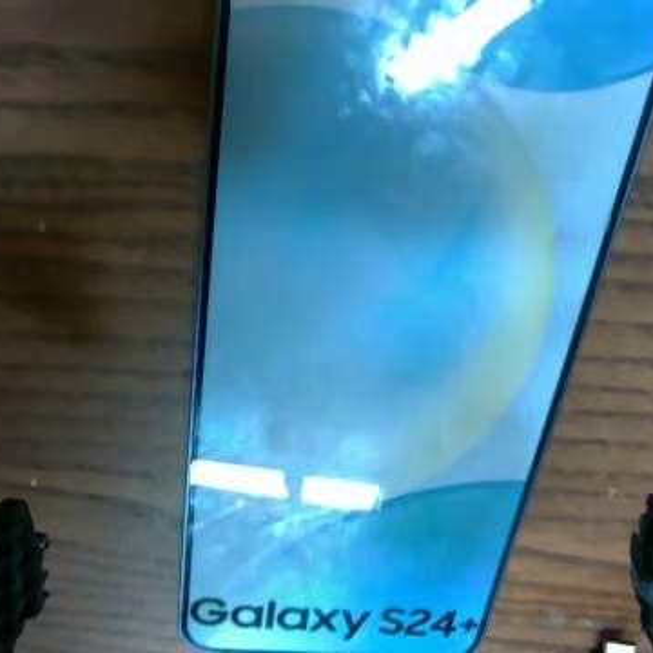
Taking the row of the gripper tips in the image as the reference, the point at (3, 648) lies below it.
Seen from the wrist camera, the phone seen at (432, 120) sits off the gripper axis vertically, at 2.4in up.
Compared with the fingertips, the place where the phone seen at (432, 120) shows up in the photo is higher.
